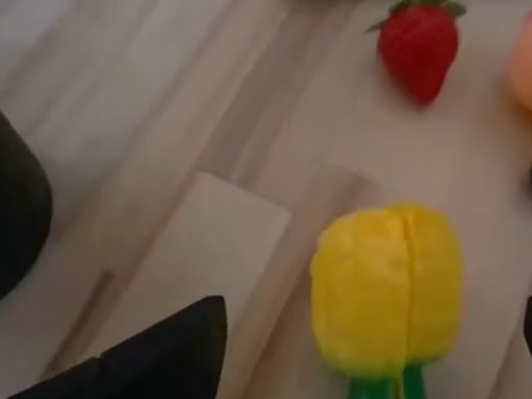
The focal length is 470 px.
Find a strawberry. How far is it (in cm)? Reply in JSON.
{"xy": [419, 37], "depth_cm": 17.7}
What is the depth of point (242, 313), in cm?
17.4
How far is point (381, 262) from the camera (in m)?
0.135
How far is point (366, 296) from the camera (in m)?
0.134
